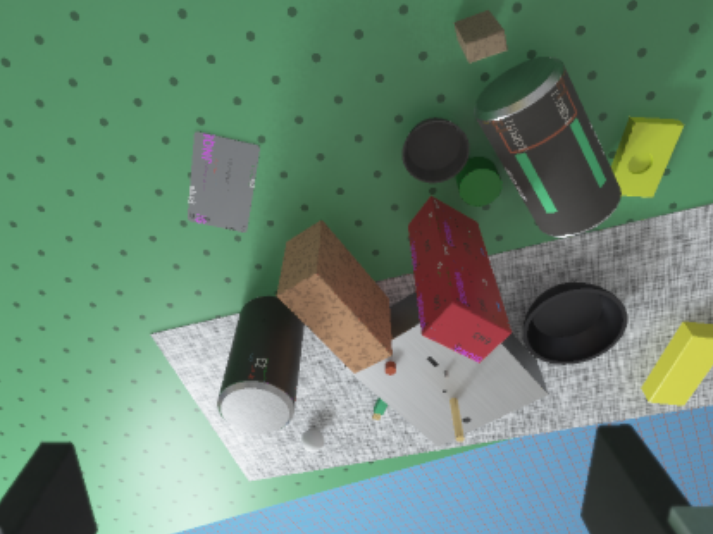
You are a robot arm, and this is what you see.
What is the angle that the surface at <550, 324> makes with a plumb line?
89°
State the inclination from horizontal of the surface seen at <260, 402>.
0°
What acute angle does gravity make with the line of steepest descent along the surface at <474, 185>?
89°
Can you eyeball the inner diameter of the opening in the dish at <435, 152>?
1.9 inches
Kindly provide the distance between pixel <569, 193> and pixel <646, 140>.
3.6 inches
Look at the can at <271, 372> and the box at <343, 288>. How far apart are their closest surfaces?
1.5 inches
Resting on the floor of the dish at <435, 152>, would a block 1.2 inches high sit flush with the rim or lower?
nope
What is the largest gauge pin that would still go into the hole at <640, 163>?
0.7 inches
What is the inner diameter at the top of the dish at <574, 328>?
3.4 inches
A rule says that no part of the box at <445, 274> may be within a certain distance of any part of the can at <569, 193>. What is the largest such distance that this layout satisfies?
1.7 inches
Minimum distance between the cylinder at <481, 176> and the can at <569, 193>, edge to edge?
0.3 inches
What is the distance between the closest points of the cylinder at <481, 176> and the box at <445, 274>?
0.7 inches
